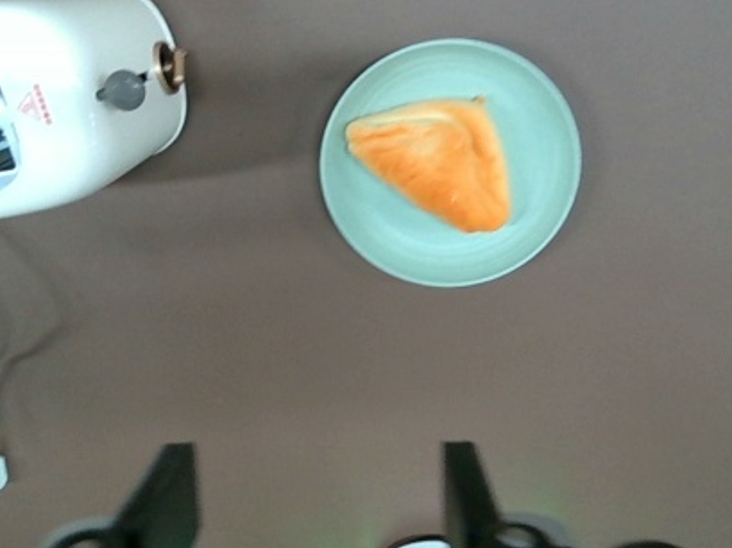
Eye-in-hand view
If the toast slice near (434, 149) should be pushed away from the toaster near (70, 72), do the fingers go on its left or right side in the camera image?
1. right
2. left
2.
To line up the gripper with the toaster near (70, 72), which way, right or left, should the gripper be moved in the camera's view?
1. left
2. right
1.
